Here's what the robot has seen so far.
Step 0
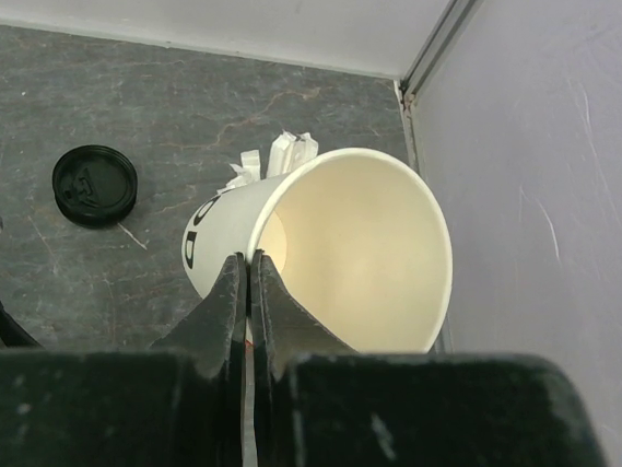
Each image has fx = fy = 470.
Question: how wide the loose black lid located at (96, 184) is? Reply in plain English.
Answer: A grasp on the loose black lid located at (96, 184) requires a jaw opening of about 3.6 inches.

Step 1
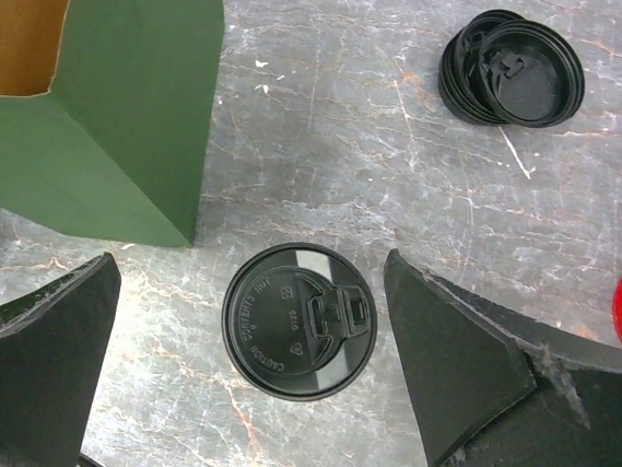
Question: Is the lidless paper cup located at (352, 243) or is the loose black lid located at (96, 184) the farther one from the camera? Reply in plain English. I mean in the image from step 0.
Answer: Given the lidless paper cup located at (352, 243) and the loose black lid located at (96, 184), the farther one from the lens is the loose black lid.

